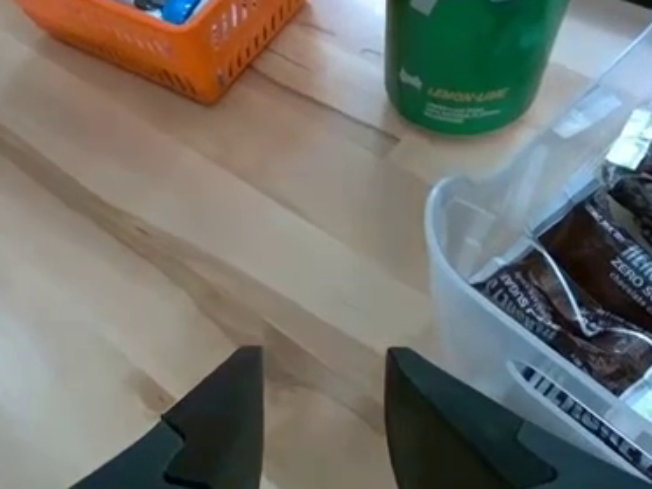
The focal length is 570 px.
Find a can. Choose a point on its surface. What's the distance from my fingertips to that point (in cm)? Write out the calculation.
Where the fingertips would meet: at (339, 380), depth ~ 10.9 cm
Can: at (474, 20), depth ~ 18.6 cm
Forward = object depth - fingertip depth = 18.6 - 10.9 = 7.7 cm
Right of the fingertips ~ 5.2 cm
Down from the fingertips ~ -10.5 cm
Distance = sqrt(forward**2 + right**2 + down**2) = sqrt(7.7**2 + 5.2**2 + (-10.5)**2) = 14.0 cm
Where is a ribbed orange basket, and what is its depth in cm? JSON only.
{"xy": [190, 56], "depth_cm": 23.6}
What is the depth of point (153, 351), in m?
0.221
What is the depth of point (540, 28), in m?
0.195
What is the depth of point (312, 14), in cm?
29.3
